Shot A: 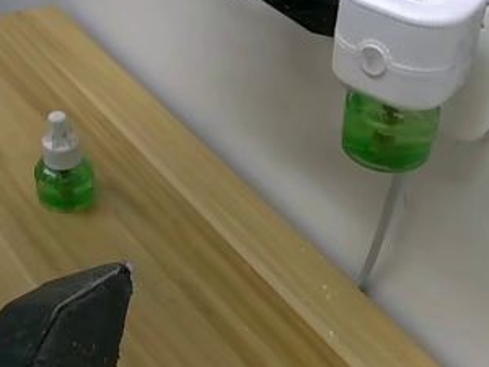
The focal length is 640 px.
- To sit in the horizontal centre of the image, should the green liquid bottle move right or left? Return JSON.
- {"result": "right"}
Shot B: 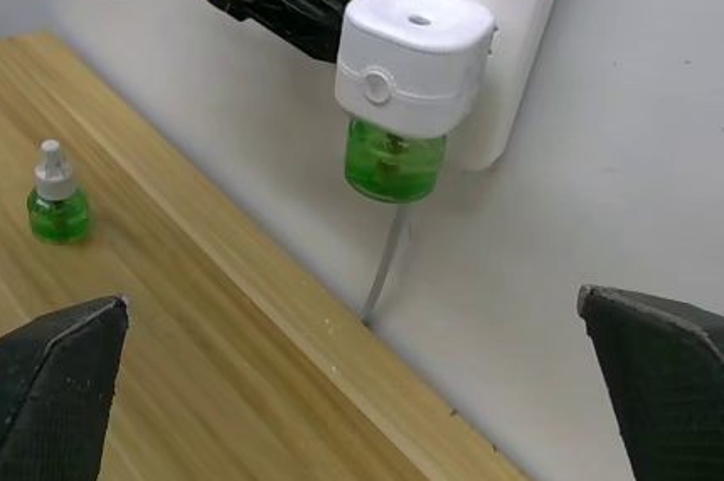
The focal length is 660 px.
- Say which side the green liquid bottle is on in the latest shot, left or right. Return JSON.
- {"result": "left"}
